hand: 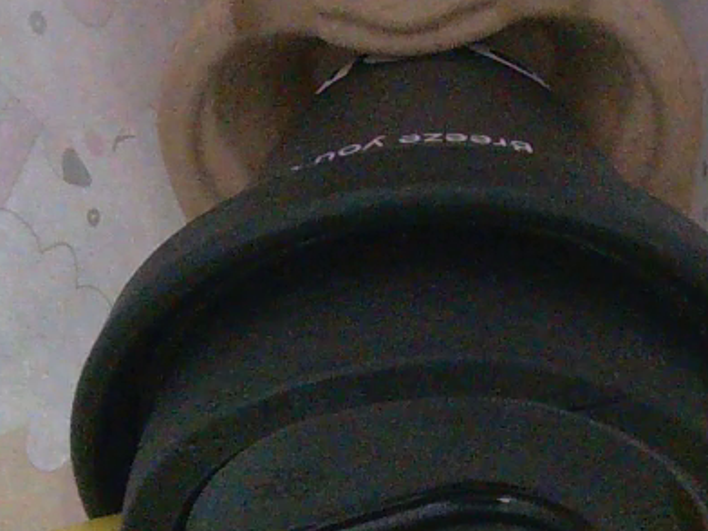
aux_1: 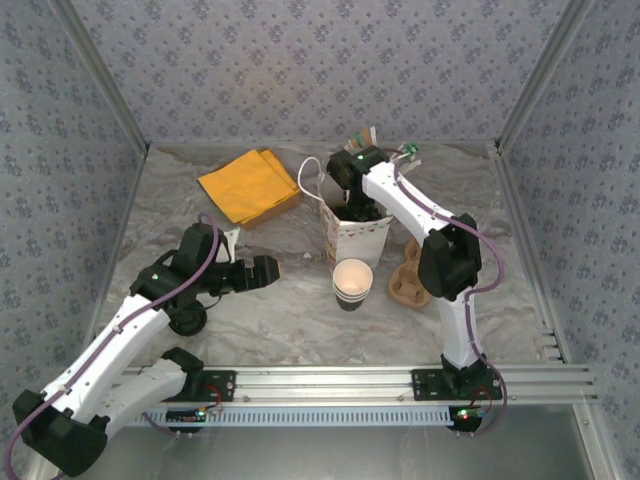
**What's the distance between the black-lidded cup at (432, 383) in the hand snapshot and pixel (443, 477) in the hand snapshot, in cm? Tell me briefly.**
Estimated: 1.3 cm.

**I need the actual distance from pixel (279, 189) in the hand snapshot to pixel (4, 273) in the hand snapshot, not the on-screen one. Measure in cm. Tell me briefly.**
Best guess: 17.8 cm.

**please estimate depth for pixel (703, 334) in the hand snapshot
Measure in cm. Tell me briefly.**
Roughly 7.6 cm.

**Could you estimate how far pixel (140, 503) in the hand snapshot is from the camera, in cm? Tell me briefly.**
Approximately 7.1 cm.

